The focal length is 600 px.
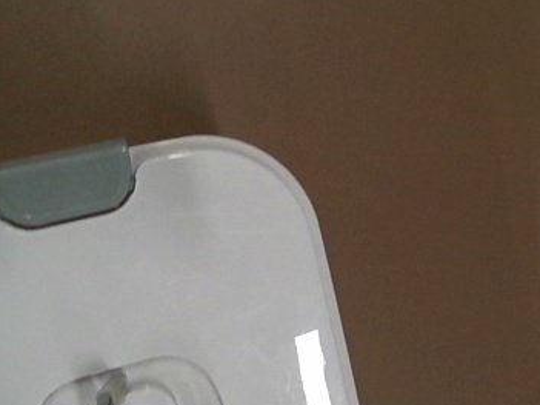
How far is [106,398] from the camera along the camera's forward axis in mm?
275

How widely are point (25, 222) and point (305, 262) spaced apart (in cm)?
13.6

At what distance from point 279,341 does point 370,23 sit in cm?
28.6

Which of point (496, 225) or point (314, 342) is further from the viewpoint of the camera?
point (496, 225)

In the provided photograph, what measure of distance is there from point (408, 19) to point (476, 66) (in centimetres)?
7.1

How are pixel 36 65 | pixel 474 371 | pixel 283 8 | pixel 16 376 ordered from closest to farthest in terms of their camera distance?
pixel 16 376 → pixel 36 65 → pixel 283 8 → pixel 474 371

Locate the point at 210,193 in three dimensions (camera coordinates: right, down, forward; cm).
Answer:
(-2.9, -0.4, 29.8)

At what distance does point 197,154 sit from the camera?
0.975 ft

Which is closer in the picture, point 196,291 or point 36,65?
point 196,291

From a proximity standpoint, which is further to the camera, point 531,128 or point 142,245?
point 531,128

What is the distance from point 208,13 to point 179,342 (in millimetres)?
263

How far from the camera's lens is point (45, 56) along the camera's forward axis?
430 mm

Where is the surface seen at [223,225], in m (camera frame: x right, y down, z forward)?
(-0.023, 0.012, 0.300)

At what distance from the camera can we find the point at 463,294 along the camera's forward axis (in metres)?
0.50

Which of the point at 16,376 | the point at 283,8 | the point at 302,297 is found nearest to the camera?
the point at 16,376

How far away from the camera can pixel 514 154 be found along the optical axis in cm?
51.3

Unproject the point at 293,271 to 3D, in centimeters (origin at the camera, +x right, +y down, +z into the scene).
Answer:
(1.2, 3.6, 30.8)

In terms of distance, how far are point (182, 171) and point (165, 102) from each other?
16.6 cm

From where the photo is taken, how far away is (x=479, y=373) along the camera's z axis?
19.77 inches

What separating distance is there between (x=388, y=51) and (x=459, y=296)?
0.21 m

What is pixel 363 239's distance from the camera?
1.575ft

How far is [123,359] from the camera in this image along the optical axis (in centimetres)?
28.8

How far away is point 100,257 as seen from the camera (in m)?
0.29
